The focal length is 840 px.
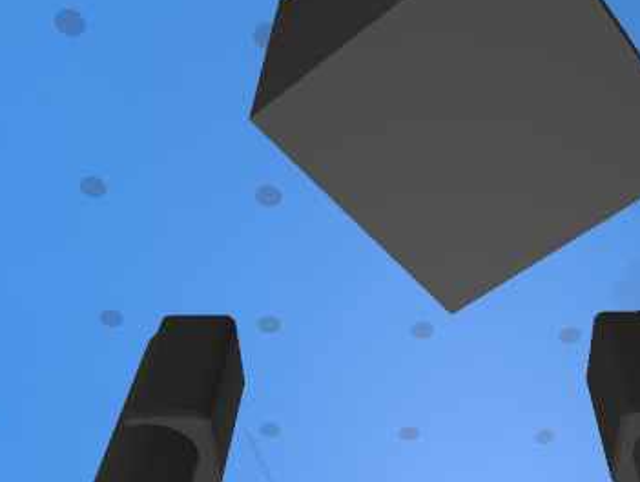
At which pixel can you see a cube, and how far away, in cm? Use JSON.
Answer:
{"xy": [465, 84], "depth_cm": 9.1}

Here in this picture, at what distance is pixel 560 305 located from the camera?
0.521 feet

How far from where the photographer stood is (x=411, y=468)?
0.188 metres

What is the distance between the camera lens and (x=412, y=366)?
6.68 inches

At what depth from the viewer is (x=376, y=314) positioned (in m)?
0.162

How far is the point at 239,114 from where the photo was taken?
138 mm

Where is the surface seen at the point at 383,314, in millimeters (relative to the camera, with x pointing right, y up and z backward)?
(12, -14, -162)

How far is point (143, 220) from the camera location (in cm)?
15.1

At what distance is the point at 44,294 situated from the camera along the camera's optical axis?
0.162 metres

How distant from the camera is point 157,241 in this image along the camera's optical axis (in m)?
0.154
